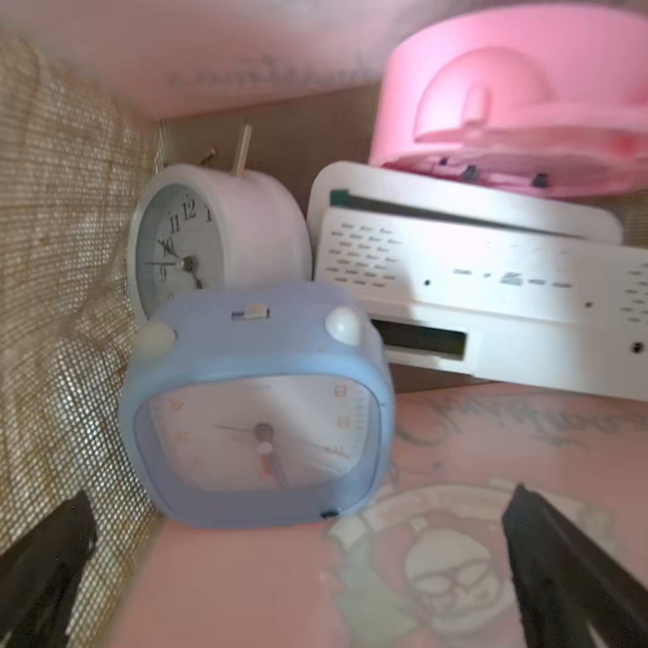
If you had to point to where the round white clock seen at (219, 228) is, would you point left or right of centre?

left

If an object at the centre and the round white clock seen at (219, 228) were listed from right to left, would the round white clock seen at (219, 228) be listed before or after the centre object?

after

